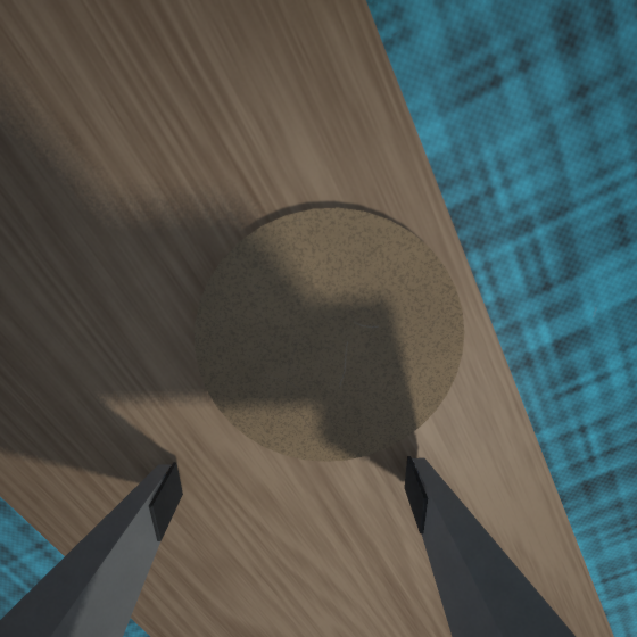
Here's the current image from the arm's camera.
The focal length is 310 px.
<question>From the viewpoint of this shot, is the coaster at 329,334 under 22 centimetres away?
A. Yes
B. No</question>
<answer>A</answer>
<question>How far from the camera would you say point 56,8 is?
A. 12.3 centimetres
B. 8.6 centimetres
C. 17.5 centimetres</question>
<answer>B</answer>
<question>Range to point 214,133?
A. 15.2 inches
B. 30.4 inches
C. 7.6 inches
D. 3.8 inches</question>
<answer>D</answer>
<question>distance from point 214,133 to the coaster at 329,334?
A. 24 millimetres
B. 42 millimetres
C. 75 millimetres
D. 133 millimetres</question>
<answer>C</answer>
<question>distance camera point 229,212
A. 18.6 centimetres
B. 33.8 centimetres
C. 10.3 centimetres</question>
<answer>C</answer>
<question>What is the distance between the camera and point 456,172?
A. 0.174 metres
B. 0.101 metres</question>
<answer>B</answer>
